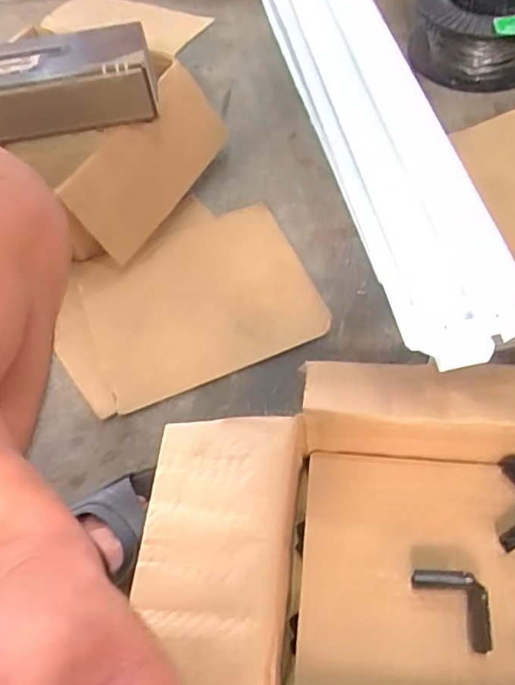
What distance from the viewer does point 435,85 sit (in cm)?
109.4

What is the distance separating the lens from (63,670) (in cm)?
18.5

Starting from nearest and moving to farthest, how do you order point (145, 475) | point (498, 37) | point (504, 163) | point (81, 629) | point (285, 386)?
1. point (81, 629)
2. point (145, 475)
3. point (285, 386)
4. point (504, 163)
5. point (498, 37)

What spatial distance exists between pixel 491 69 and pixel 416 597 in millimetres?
957

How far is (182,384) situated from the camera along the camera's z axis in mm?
750

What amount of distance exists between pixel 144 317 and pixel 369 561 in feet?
1.413

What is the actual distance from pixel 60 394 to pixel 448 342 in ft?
1.611

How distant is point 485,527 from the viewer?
60.7 centimetres

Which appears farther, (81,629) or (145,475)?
(145,475)

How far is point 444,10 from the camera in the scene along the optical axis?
3.679ft

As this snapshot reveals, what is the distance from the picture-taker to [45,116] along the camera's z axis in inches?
32.09

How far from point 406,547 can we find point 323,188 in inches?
21.39

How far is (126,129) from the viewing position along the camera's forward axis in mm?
852

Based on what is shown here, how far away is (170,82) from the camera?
36.37 inches

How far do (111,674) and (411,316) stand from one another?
0.427 metres

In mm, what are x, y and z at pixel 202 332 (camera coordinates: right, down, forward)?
(-72, -13, 794)

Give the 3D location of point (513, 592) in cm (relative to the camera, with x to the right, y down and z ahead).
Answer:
(24.5, 23.9, 57.5)

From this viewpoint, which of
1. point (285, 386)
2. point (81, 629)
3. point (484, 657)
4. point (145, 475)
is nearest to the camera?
point (81, 629)

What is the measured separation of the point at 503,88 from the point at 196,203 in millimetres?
625

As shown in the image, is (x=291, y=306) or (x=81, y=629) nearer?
(x=81, y=629)

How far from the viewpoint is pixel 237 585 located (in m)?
0.492

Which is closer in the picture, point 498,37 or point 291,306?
point 291,306

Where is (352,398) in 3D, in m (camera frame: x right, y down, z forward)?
(0.095, 0.056, 0.600)
